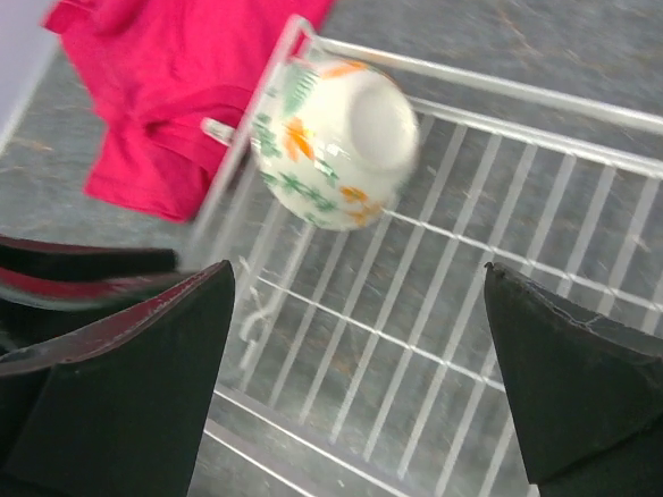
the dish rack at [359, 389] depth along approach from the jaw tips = 4cm
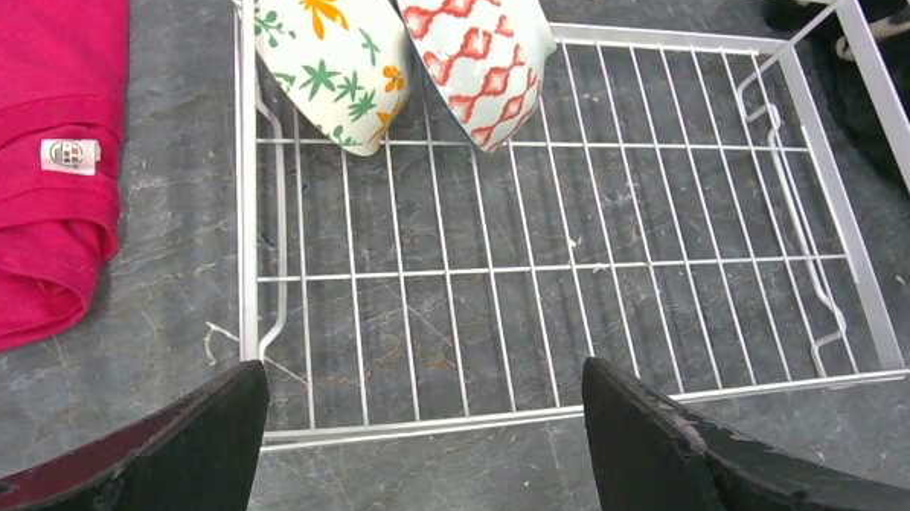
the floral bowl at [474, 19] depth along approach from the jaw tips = 20cm
